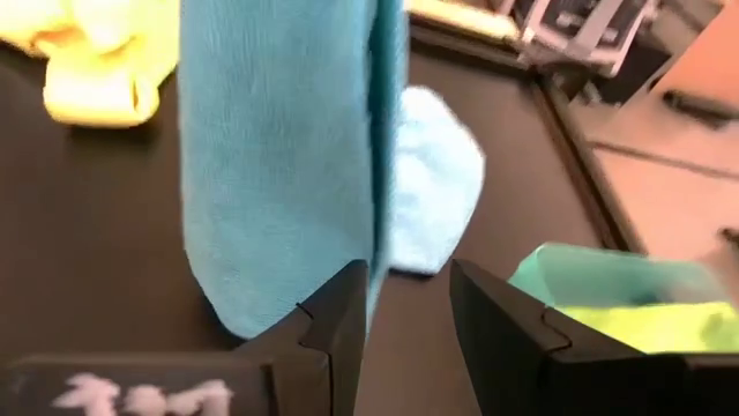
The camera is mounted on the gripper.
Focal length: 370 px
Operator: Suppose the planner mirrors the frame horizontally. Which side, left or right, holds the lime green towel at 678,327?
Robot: left
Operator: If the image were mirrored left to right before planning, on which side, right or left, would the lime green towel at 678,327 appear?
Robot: left
